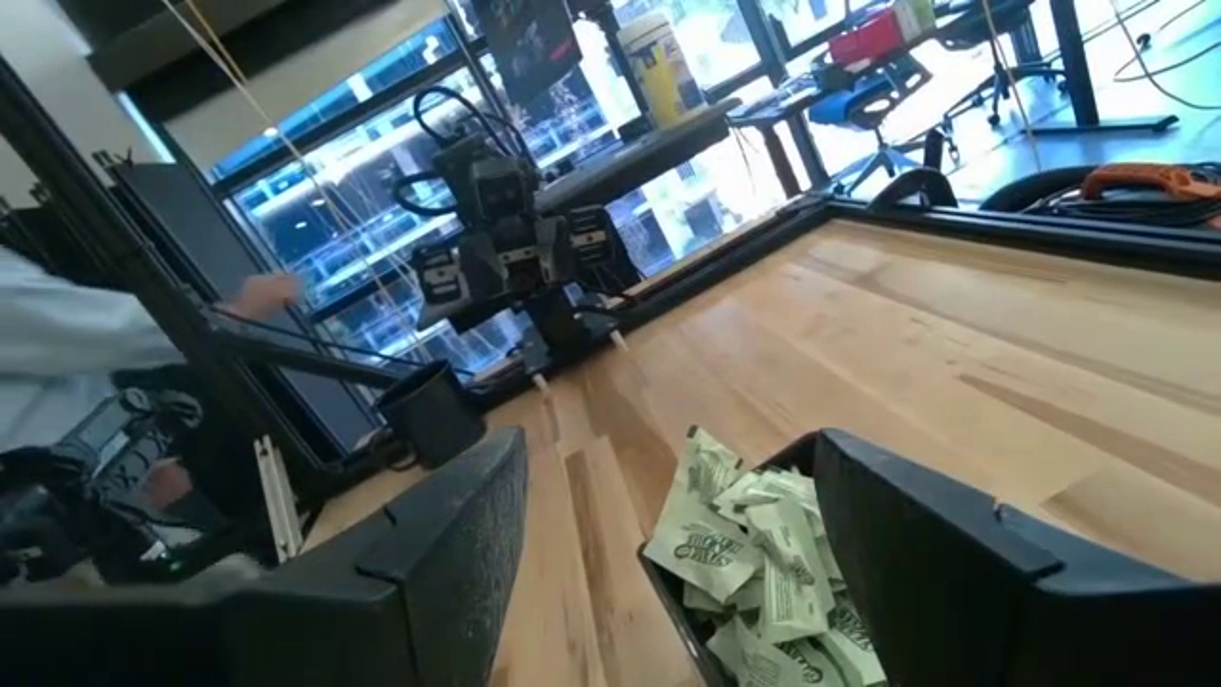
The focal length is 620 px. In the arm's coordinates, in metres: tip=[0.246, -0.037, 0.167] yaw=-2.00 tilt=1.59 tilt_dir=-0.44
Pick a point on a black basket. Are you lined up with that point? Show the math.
Black basket: at (697, 628)
Going straight down, the gripper lands: below the image
Error right in the image ≈ -0.050 m
Error up in the image ≈ 0.112 m
Image right, in the arm's axes = (cos(yaw), sin(yaw)) = (cos(-2.00), sin(-2.00)) = (-0.416, -0.909)
Image up, in the arm's axes = (-sin(yaw), cos(yaw)) = (0.909, -0.416)
Move = error right · image right + error up · image up = -0.050 · (-0.416, -0.909) + 0.112 · (0.909, -0.416) = (0.123, -0.001) m
New position = tip + move = (0.246, -0.037) + (0.123, -0.001) = (0.369, -0.038) m
Length of the move = √(0.123² + (-0.001)²) = 0.123 m
Lined up (within 0.02 m)? 0.123 ≥ 0.02, so no
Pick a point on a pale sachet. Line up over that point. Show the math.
Pale sachet: at (701, 546)
Going straight down, the gripper lands: below the image
Error right in the image ≈ -0.039 m
Error up in the image ≈ 0.145 m
Image right, in the arm's axes = (cos(yaw), sin(yaw)) = (cos(-2.00), sin(-2.00)) = (-0.416, -0.909)
Image up, in the arm's axes = (-sin(yaw), cos(yaw)) = (0.909, -0.416)
Move = error right · image right + error up · image up = -0.039 · (-0.416, -0.909) + 0.145 · (0.909, -0.416) = (0.148, -0.025) m
New position = tip + move = (0.246, -0.037) + (0.148, -0.025) = (0.394, -0.062) m
Length of the move = √(0.148² + (-0.025)²) = 0.150 m
Already lined up (within 0.02 m)? 0.150 ≥ 0.02, so no
